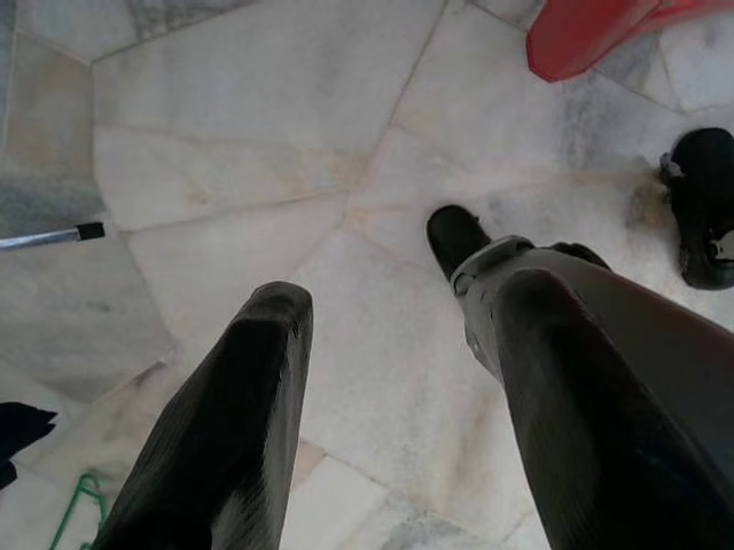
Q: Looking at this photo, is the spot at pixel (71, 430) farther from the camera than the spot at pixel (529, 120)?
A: Yes.
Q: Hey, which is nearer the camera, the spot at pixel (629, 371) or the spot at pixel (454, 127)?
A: The spot at pixel (629, 371).
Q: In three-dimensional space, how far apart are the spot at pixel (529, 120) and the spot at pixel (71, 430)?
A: 83 centimetres.
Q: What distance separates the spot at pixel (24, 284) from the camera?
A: 70 centimetres.
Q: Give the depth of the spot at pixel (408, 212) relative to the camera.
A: 62 centimetres.
